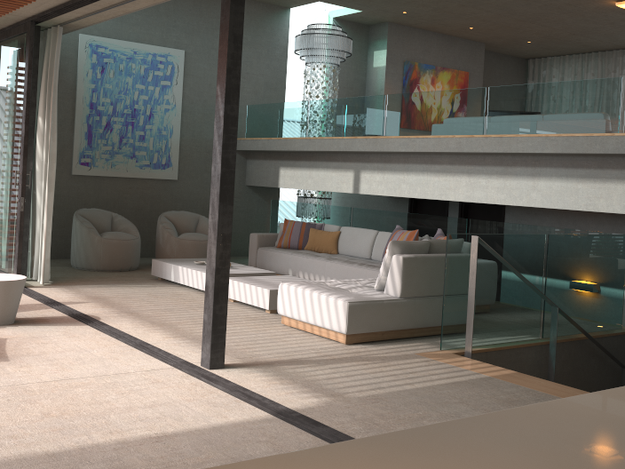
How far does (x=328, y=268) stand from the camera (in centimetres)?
947

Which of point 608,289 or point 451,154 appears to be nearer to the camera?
point 608,289

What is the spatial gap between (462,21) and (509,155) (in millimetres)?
5699

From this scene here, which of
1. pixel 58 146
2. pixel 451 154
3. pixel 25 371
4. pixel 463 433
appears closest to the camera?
pixel 463 433

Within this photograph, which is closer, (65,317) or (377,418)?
(377,418)

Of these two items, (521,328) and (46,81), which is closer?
(521,328)

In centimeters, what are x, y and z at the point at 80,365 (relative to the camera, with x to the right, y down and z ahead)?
(-161, 91, 547)

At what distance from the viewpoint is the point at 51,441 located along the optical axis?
13.0 ft

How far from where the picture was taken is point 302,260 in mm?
9892

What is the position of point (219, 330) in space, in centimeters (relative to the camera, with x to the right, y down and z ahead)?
(-65, 67, 553)

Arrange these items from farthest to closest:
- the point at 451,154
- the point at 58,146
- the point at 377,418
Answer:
the point at 58,146 > the point at 451,154 > the point at 377,418

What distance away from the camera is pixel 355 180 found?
431 inches

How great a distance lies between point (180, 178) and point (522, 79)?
28.7 feet

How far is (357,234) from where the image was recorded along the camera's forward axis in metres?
10.2

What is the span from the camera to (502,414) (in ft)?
5.48

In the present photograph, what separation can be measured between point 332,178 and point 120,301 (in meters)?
4.26

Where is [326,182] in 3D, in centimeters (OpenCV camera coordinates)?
(20, -76, 1145)

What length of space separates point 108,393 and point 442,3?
950cm

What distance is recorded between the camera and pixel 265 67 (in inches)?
518

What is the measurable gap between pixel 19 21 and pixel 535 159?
5.95 m

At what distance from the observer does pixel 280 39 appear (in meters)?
13.3

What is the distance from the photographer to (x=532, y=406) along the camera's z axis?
1.75m

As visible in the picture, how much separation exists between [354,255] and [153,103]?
4.15 meters
